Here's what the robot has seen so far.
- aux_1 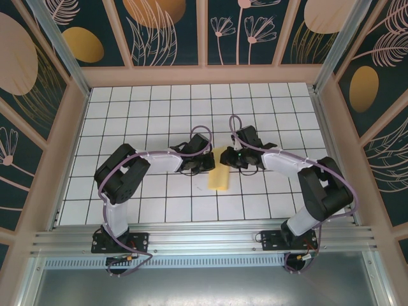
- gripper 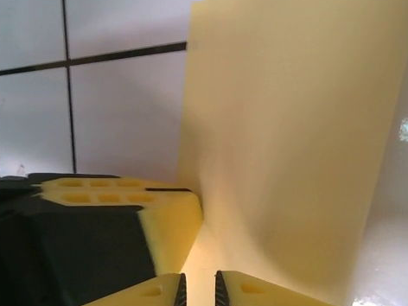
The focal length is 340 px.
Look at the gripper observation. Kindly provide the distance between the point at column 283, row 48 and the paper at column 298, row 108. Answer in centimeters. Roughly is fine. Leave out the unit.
2
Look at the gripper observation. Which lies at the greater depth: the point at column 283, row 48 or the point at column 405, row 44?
point at column 283, row 48
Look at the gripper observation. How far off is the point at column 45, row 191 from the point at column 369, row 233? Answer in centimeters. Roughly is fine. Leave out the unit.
12
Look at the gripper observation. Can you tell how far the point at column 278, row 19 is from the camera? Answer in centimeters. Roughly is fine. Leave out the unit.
13
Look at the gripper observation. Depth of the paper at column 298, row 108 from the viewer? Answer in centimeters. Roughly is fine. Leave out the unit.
12
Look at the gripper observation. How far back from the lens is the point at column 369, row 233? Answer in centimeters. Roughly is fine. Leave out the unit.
12
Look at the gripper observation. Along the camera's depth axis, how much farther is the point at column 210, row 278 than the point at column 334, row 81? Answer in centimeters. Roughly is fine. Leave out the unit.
4
